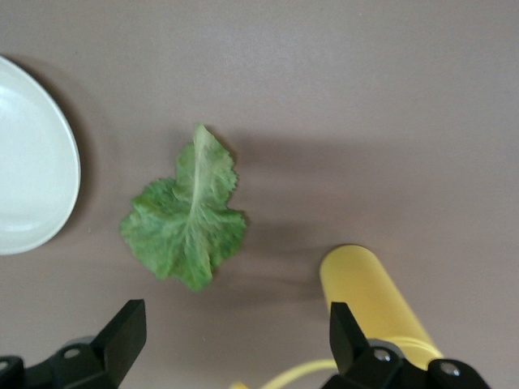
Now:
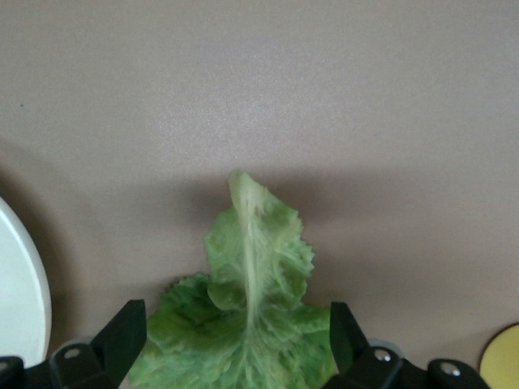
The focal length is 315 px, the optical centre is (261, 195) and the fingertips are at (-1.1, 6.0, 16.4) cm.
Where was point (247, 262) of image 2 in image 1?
[196, 174]
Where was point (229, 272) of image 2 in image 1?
[186, 180]
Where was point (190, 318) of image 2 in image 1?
[159, 202]
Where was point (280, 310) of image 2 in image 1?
[212, 208]
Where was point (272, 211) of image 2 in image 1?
[214, 149]
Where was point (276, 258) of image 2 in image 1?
[213, 176]
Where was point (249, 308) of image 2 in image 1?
[193, 201]
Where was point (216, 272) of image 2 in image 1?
[179, 179]
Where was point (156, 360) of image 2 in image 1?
[136, 220]
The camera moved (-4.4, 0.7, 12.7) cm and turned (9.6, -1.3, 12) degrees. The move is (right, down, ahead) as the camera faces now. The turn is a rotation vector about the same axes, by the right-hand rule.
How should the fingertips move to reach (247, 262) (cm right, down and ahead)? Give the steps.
Match in image 1: (196, 174)
Lens distortion: small
Corrected for the turn = (196, 174) rotated by (-9.6, 1.3, -12) degrees = (206, 240)
Parallax in x = 206 - 247 = -41 px
Pixels from centre = 206 - 261 = -55 px
Depth = (focal length * move right - pixels from centre * move ahead) / parallax = (315 * (-4.4) - (-55) * 12.7) / (-41) = (-1386 - (-698.5)) / (-41) = -687.5 / (-41) = 16.8 cm
Right of the camera = (x - centre x) * depth / focal length = (247 - 261) * 16.8 / 315 = -0.7 cm
Down from the camera = (y - centre y) * depth / focal length = (262 - 195) * 16.8 / 315 = 3.6 cm
From the fingertips = (right, down, depth) - fingertips = (-0.7, 3.6, 16.8) - (-1.1, 6.0, 16.4) = (0.4, -2.4, 0.4) cm
If I closed now, would that point be between the fingertips? no
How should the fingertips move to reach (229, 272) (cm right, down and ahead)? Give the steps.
Match in image 1: (186, 180)
Lens distortion: small
Corrected for the turn = (186, 180) rotated by (-9.6, 1.3, -12) degrees = (197, 248)
Parallax in x = 197 - 229 = -32 px
Pixels from centre = 197 - 261 = -64 px
Depth = (focal length * move right - pixels from centre * move ahead) / parallax = (315 * (-4.4) - (-64) * 12.7) / (-32) = (-1386 - (-812.8)) / (-32) = -573.2 / (-32) = 17.9 cm
Right of the camera = (x - centre x) * depth / focal length = (229 - 261) * 17.9 / 315 = -1.8 cm
Down from the camera = (y - centre y) * depth / focal length = (272 - 195) * 17.9 / 315 = 4.4 cm
From the fingertips = (right, down, depth) - fingertips = (-1.8, 4.4, 17.9) - (-1.1, 6.0, 16.4) = (-0.7, -1.6, 1.5) cm
If I closed now, would that point be between the fingertips? no
